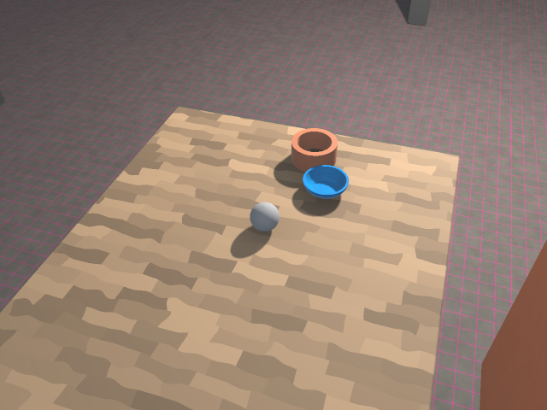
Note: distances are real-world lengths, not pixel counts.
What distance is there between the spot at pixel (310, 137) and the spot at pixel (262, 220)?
0.29m.

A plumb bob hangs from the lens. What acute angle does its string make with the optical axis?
46°.

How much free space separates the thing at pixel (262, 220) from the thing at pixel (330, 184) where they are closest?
0.09m.

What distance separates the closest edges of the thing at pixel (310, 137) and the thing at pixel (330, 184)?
0.01m.

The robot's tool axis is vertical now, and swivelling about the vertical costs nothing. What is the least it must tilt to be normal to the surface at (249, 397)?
0°.

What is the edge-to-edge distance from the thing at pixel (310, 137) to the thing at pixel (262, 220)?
0.16m.

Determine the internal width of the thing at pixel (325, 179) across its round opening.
0.09m.

